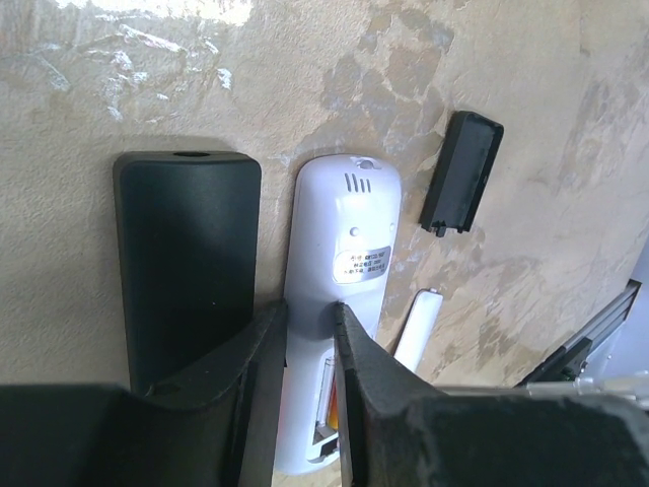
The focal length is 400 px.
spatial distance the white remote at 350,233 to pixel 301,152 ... 3.2 cm
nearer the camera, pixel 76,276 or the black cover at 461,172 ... Pixel 76,276
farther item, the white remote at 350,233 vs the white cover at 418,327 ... The white cover
